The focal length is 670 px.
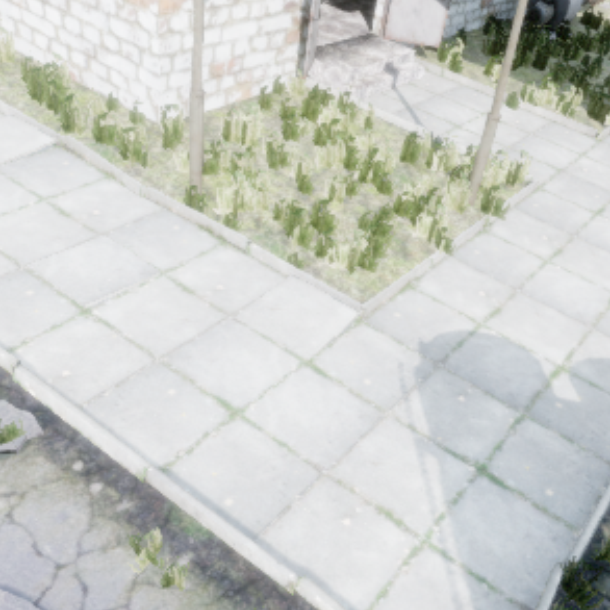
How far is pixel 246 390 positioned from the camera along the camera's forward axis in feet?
20.4

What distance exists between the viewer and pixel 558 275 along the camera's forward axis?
8671mm

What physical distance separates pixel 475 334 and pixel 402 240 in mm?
1937

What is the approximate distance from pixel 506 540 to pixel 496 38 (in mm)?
13572

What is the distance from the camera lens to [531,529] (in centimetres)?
530

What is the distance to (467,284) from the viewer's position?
8214 mm

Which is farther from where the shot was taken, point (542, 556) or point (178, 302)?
point (178, 302)

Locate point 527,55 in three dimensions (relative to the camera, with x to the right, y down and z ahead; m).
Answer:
(5.03, -5.43, 15.59)

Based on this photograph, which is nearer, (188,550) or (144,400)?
(188,550)

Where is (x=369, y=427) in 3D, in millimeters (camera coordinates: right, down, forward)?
(609, 1168, 6033)

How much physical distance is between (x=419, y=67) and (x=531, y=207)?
503 cm

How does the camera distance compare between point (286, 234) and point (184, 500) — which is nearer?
point (184, 500)

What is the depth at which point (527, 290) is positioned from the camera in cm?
828

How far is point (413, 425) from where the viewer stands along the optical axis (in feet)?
20.1

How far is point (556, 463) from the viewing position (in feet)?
19.5

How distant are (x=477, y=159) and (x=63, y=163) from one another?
552 cm

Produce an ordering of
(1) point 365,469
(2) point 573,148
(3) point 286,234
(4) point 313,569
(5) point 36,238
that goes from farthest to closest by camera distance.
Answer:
1. (2) point 573,148
2. (3) point 286,234
3. (5) point 36,238
4. (1) point 365,469
5. (4) point 313,569

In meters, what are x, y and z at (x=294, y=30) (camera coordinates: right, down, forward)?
(-0.12, -4.50, 12.07)

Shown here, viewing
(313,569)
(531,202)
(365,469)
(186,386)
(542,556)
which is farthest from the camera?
(531,202)

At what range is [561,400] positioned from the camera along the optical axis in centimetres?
668

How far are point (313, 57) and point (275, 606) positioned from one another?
10234 mm

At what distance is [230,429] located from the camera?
229 inches

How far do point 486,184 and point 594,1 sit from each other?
43.5ft
